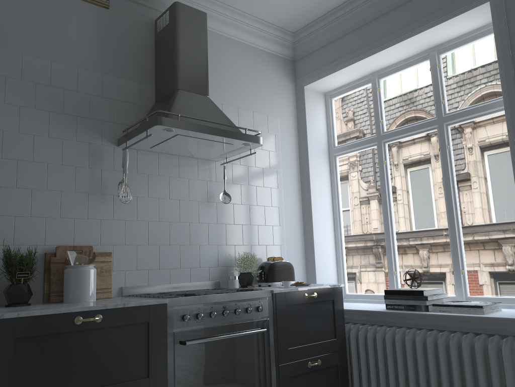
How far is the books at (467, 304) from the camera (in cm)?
299.3
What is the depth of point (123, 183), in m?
2.897
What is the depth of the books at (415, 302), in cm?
327.2
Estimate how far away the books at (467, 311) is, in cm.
297.9
